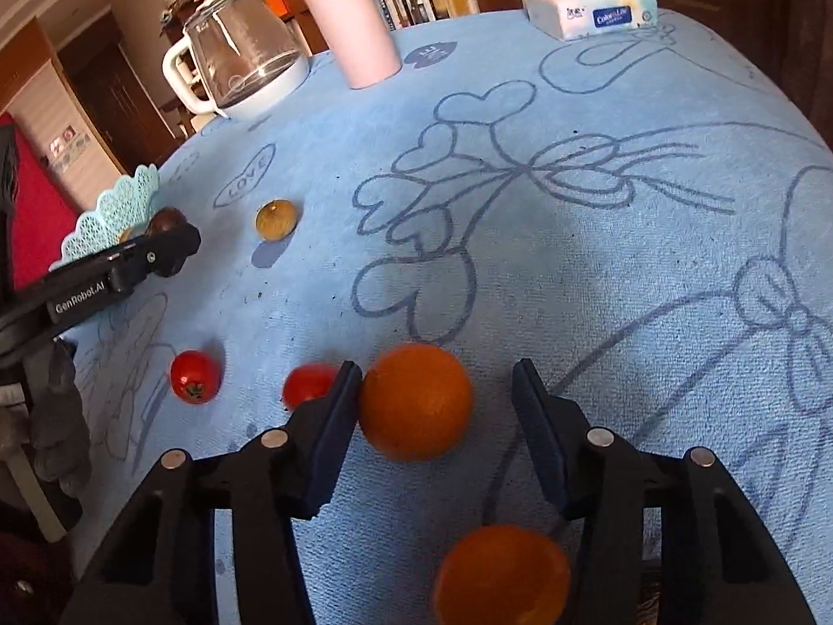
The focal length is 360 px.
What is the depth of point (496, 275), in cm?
15.1
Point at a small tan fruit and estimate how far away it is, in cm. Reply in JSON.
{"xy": [276, 219], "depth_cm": 20.3}
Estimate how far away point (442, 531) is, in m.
0.096
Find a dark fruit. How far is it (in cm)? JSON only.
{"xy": [164, 222], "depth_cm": 17.0}
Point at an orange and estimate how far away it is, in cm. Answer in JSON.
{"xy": [415, 401], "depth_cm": 9.7}
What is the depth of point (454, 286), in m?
0.154
